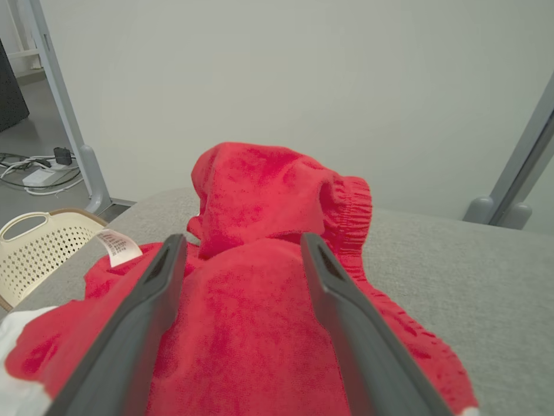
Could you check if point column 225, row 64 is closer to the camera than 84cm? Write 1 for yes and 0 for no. 1
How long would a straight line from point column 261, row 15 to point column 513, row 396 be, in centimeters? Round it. approximately 59cm
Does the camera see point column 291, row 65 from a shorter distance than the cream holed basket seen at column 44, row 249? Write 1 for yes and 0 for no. 1
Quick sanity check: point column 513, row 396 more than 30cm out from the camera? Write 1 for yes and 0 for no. 0
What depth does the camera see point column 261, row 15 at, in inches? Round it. approximately 20in
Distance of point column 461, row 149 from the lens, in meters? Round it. approximately 0.58m
